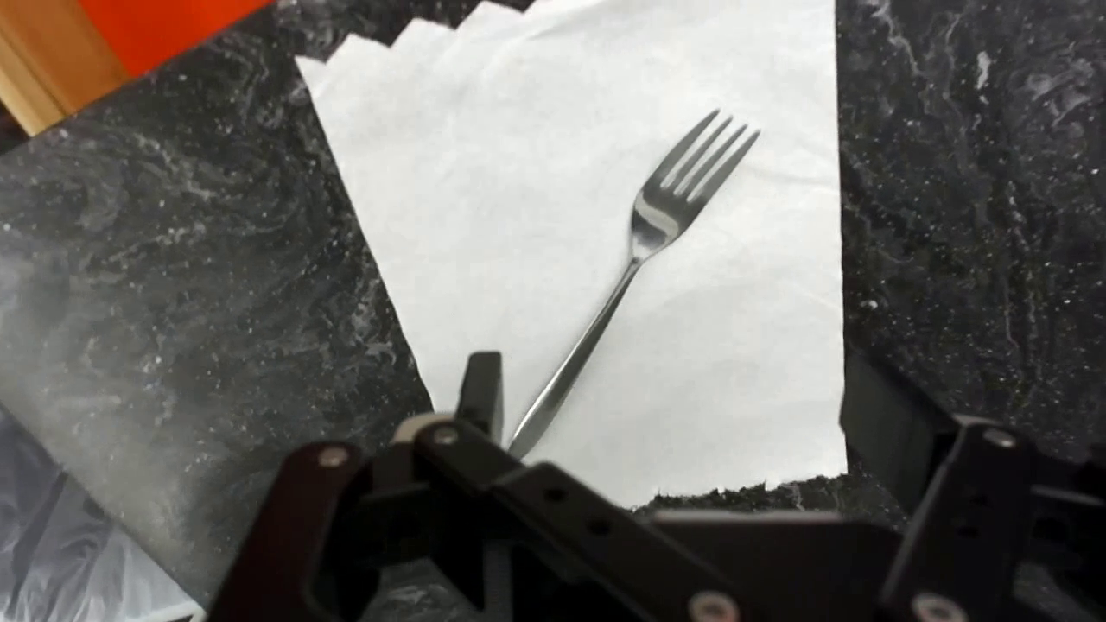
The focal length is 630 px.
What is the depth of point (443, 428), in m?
0.12
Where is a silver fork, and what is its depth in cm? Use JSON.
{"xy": [677, 191], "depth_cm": 25.7}
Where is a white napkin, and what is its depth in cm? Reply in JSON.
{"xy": [501, 152], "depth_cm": 25.4}
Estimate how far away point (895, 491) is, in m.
0.14
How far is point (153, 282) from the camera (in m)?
0.29
